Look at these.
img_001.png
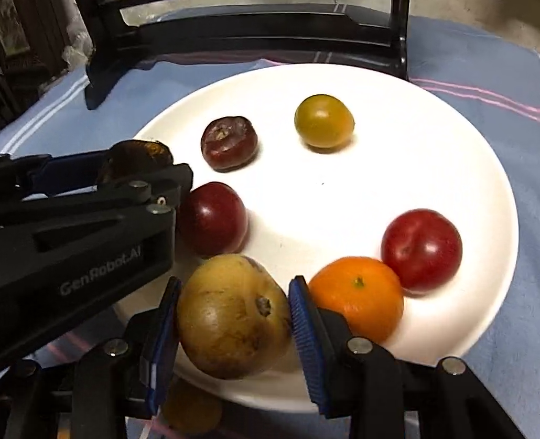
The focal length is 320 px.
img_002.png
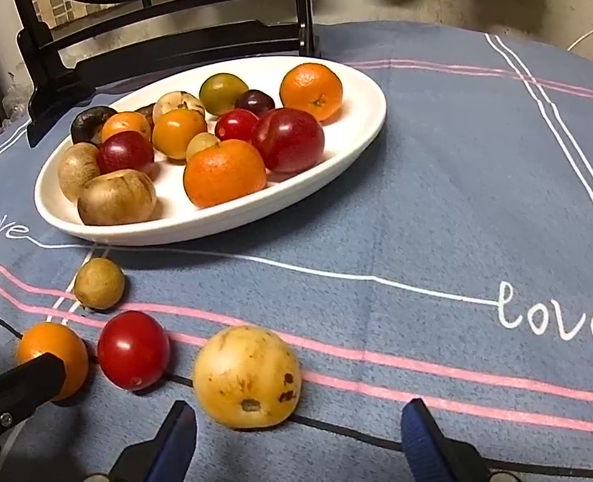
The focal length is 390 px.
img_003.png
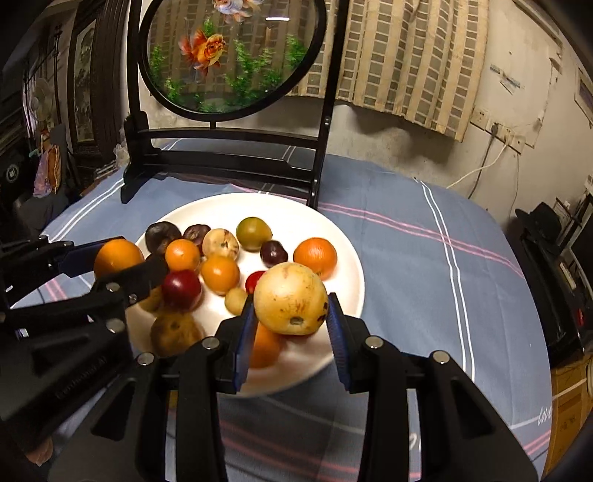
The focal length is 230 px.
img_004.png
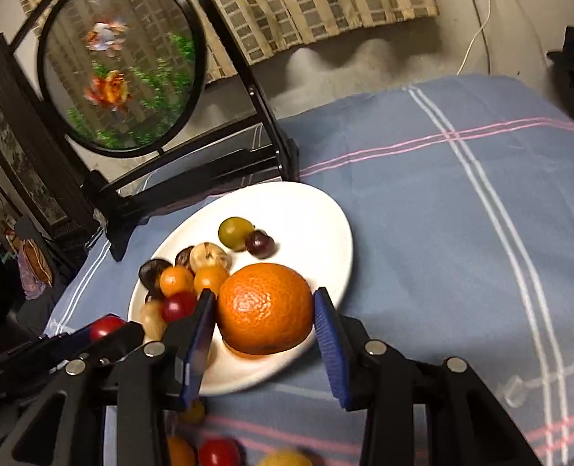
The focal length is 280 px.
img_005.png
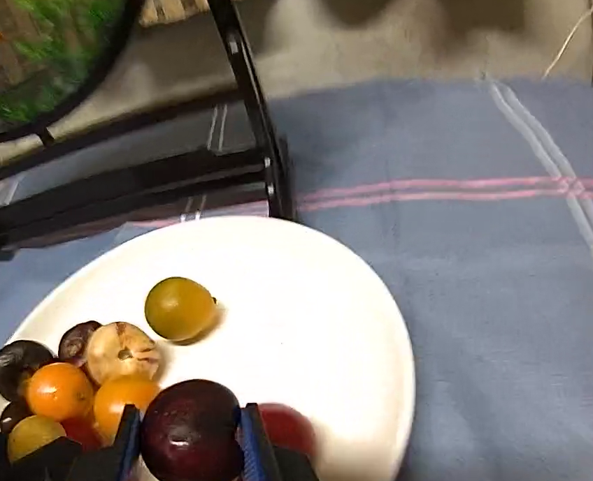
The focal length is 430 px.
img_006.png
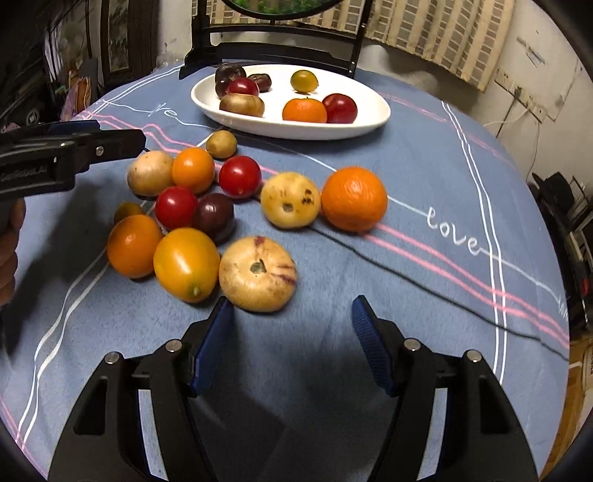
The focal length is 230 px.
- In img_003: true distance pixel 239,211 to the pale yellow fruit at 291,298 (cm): 22.6
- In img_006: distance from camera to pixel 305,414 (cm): 9.1
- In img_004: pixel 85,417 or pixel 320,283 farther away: pixel 320,283
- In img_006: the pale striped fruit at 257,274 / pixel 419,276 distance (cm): 11.2
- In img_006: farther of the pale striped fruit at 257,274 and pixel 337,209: pixel 337,209
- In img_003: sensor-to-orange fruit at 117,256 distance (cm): 9.9
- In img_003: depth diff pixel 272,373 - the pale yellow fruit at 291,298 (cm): 6.1
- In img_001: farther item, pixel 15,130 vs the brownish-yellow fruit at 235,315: pixel 15,130
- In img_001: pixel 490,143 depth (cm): 21.1
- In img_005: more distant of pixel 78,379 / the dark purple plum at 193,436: pixel 78,379
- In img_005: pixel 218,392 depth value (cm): 10.9
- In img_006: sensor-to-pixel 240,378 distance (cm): 9.9
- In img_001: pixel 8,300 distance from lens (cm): 4.3
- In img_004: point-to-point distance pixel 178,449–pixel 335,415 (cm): 12.2
